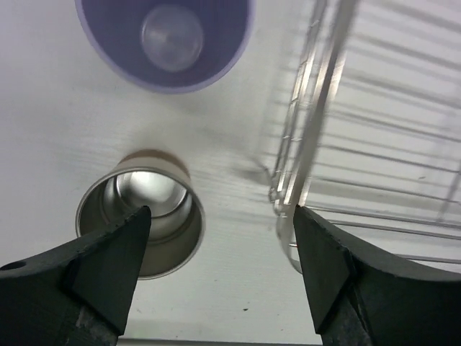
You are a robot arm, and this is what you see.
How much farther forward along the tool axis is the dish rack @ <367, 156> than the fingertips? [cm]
12.4 cm in the pointing direction.

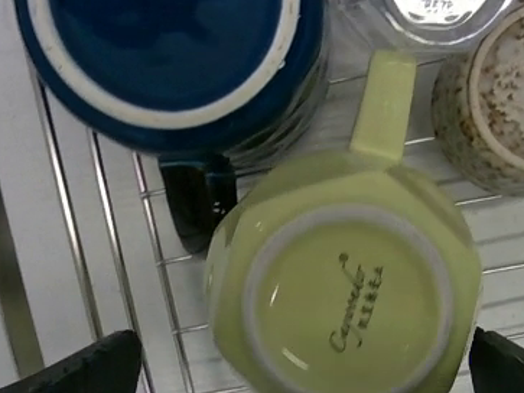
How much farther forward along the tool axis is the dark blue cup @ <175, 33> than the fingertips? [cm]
6.7 cm in the pointing direction.

